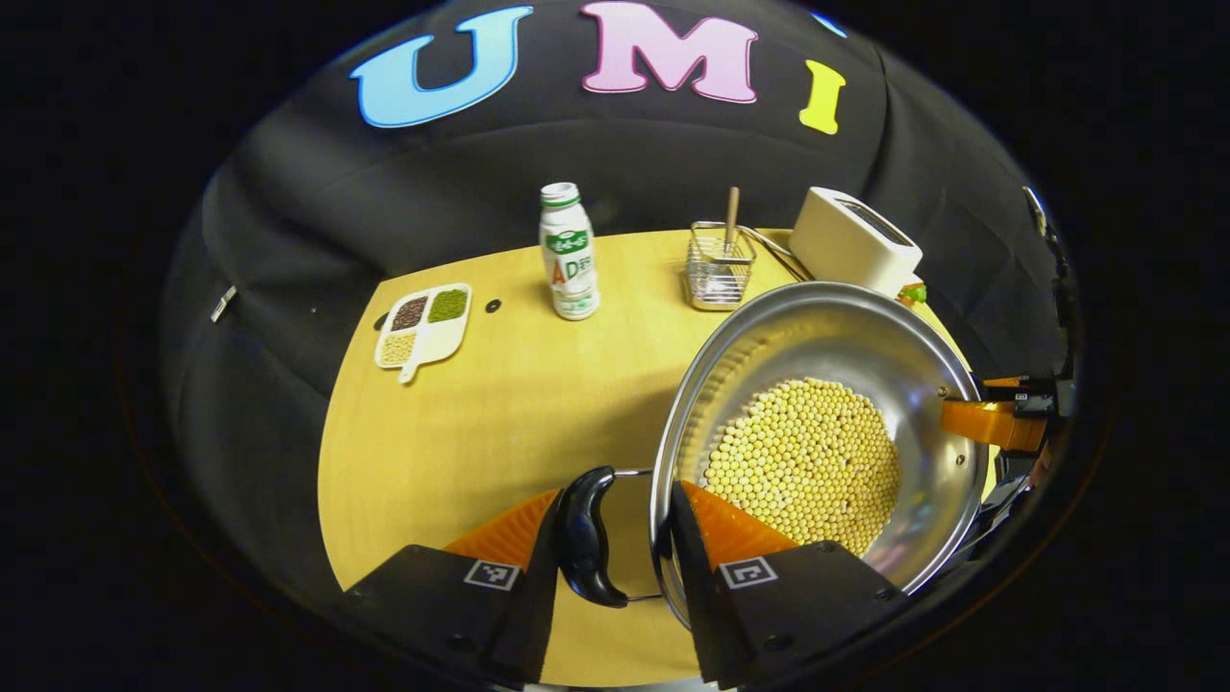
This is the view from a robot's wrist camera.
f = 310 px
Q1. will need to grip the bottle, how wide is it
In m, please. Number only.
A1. 0.059

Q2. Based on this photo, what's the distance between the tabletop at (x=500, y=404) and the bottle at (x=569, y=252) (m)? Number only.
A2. 0.216

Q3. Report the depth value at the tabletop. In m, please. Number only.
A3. 0.347

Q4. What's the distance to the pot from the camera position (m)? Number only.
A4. 0.208

